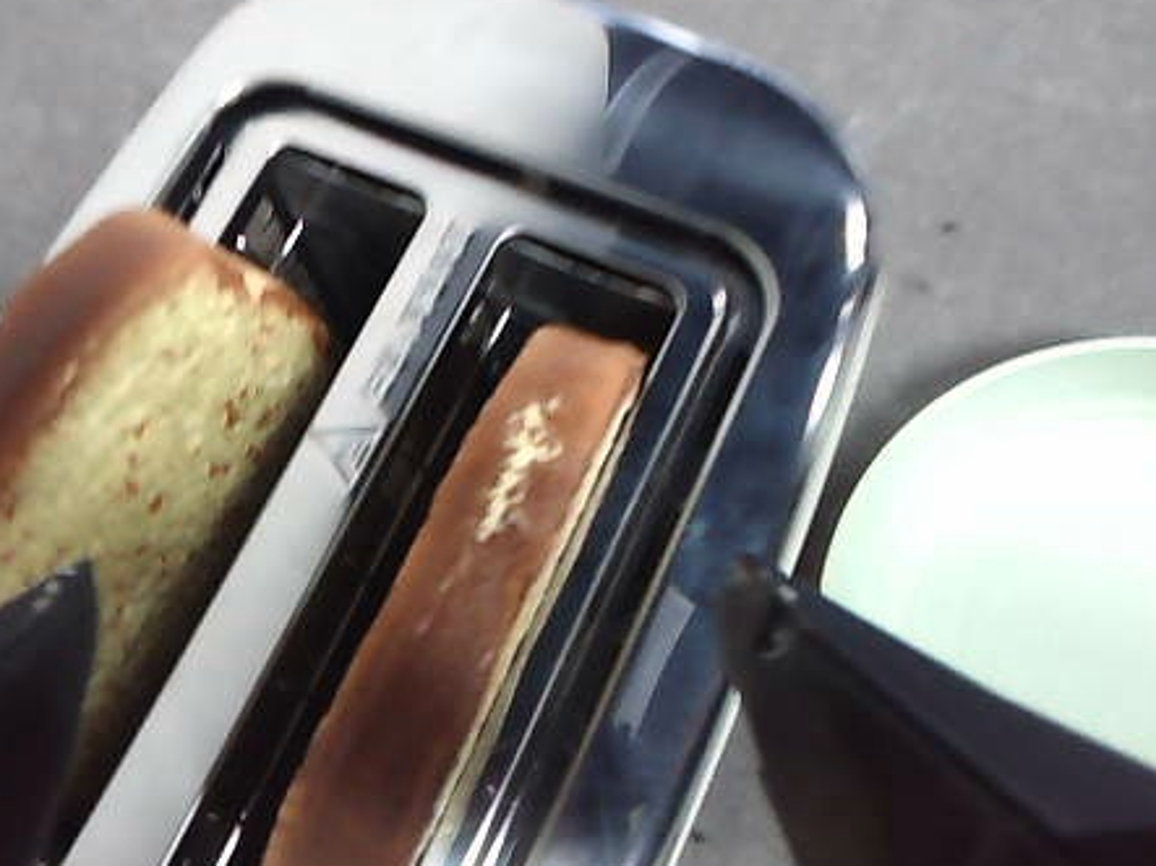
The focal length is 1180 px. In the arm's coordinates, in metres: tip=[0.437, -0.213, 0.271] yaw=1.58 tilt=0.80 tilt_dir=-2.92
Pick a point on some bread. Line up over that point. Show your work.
Bread: at (405, 721)
Spot straight below the gripper: (460, 647)
Offset right in the picture ≈ -0.008 m
Offset up in the picture ≈ -0.009 m
Picture right, in the arm's axes = (cos(yaw), sin(yaw)) = (cos(1.58), sin(1.58)) = (-0.009, 1.000)
Picture up, in the arm's axes = (-sin(yaw), cos(yaw)) = (-1.000, -0.009)
Move = offset right × picture right + offset up × picture up = -0.008 × (-0.009, 1.000) + (-0.009) × (-1.000, -0.009) = (0.009, -0.008) m
New position = tip + move = (0.437, -0.213) + (0.009, -0.008) = (0.446, -0.221) m
Length of the move = √(0.009² + (-0.008)²) = 0.012 m
Lined up before the move (within 0.02 m)? 0.012 < 0.02, so yes
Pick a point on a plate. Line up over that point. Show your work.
Plate: at (1032, 533)
Spot straight below the gripper: (460, 647)
Offset right in the picture ≈ 0.135 m
Offset up in the picture ≈ 0.068 m
Picture right, in the arm's axes = (cos(yaw), sin(yaw)) = (cos(1.58), sin(1.58)) = (-0.009, 1.000)
Picture up, in the arm's axes = (-sin(yaw), cos(yaw)) = (-1.000, -0.009)
Move = offset right × picture right + offset up × picture up = 0.135 × (-0.009, 1.000) + 0.068 × (-1.000, -0.009) = (-0.069, 0.134) m
New position = tip + move = (0.437, -0.213) + (-0.069, 0.134) = (0.368, -0.079) m
Length of the move = √((-0.069)² + 0.134²) = 0.151 m
Lined up before the move (within 0.02 m)? 0.151 ≥ 0.02, so no
